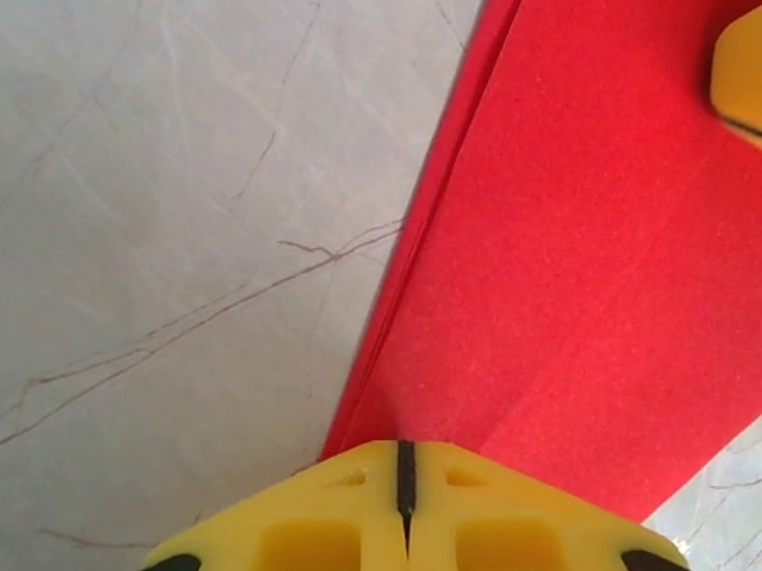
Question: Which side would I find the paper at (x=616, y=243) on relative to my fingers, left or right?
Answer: right

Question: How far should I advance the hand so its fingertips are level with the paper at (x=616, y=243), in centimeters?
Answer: 3.1 cm

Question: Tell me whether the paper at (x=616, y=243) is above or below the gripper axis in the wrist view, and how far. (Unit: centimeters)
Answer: up 2.1 cm

